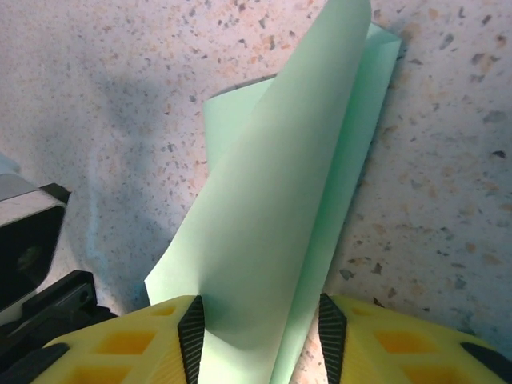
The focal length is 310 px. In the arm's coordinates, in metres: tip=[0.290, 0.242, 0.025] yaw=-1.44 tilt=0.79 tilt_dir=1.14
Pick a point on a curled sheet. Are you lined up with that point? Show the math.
Curled sheet: at (251, 248)
Going straight down, the gripper lands at: (261, 311)
Offset right in the image ≈ 0.002 m
Offset up in the image ≈ 0.020 m
Image right, in the arm's axes = (cos(yaw), sin(yaw)) = (cos(-1.44), sin(-1.44)) = (0.130, -0.991)
Image up, in the arm's axes = (-sin(yaw), cos(yaw)) = (0.991, 0.130)
Move = offset right × image right + offset up × image up = 0.002 × (0.130, -0.991) + 0.020 × (0.991, 0.130) = (0.020, 0.001) m
Goal = tip + move = (0.290, 0.242) + (0.020, 0.001) = (0.310, 0.243) m
Length of the move = √(0.020² + 0.001²) = 0.02002 m
Lined up (within 0.02 m)? 0.02002 ≥ 0.02, so no
